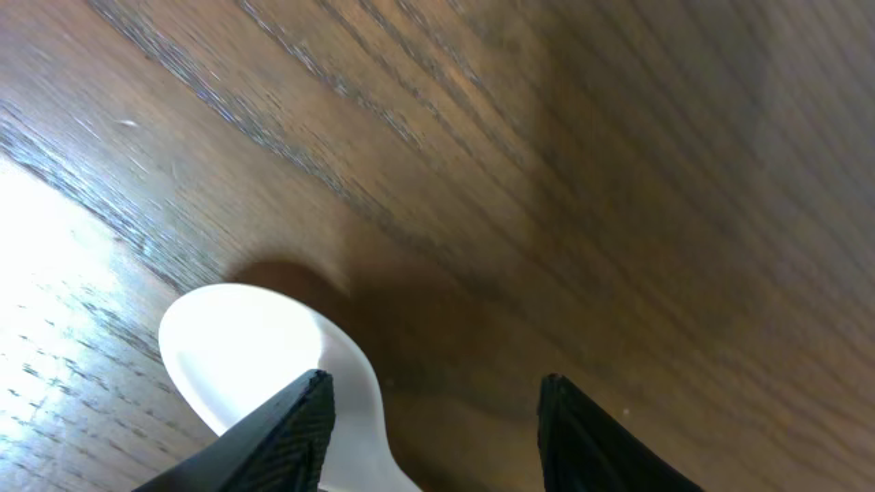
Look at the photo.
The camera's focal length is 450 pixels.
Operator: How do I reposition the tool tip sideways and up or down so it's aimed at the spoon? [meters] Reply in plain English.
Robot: Centering the claw on the spoon means moving it 0.040 m to the left and 0.014 m up.
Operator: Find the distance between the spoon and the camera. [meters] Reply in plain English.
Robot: The camera sees the spoon at a depth of 0.094 m.
